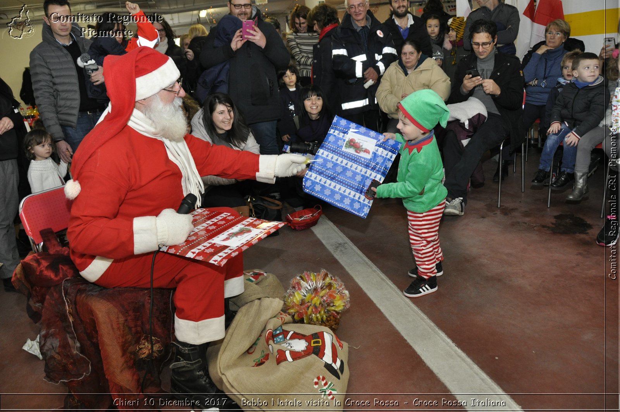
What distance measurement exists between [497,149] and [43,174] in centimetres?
470

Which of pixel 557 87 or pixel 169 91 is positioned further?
pixel 557 87

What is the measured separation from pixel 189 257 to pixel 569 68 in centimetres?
463

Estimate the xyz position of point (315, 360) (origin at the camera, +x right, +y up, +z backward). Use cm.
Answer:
(3, -79, -240)

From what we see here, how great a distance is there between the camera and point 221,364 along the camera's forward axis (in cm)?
243

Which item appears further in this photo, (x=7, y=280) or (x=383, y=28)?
(x=383, y=28)

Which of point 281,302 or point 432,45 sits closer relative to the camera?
point 281,302

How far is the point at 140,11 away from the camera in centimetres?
418

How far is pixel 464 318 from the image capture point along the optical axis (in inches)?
115

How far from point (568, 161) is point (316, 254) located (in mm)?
2698

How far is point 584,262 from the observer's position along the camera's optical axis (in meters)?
3.44

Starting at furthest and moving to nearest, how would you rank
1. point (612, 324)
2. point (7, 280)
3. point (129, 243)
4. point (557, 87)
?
point (557, 87)
point (7, 280)
point (612, 324)
point (129, 243)

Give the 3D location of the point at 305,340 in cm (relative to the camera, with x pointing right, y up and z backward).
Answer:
(-3, -73, -254)

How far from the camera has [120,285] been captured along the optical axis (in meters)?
2.43

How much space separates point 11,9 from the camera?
12.2 m

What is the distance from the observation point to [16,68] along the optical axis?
9.95 metres

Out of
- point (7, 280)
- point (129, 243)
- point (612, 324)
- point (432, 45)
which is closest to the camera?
point (129, 243)

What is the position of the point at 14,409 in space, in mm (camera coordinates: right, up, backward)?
(-1604, -1104, -2549)

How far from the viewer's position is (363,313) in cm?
312

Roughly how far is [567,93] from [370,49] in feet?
6.69

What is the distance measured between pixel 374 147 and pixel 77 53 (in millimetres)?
3069

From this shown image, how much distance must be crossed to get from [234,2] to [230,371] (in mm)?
3616

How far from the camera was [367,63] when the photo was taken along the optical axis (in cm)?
514
